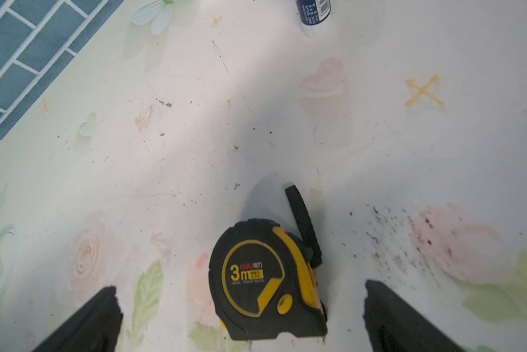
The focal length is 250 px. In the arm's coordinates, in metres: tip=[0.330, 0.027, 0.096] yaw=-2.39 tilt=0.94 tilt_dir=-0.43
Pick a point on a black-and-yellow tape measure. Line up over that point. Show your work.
Black-and-yellow tape measure: pixel (260, 278)
Going straight down, the gripper lands at: (282, 283)
Gap right in the picture: about -0.012 m
Gap up in the picture: about 0.002 m
Picture right, in the arm's axes = (cos(yaw), sin(yaw)) = (cos(-2.39), sin(-2.39)) = (-0.731, -0.683)
Picture up, in the arm's axes = (-sin(yaw), cos(yaw)) = (0.683, -0.731)
Move = gap right * picture right + gap up * picture up = -0.012 * (-0.731, -0.683) + 0.002 * (0.683, -0.731) = (0.010, 0.007) m
New position = tip + move = (0.330, 0.027) + (0.010, 0.007) = (0.340, 0.034) m
Length of the move = sqrt(0.010^2 + 0.007^2) = 0.012 m
Lined up already (within 0.02 m)? 0.012 < 0.02, so yes
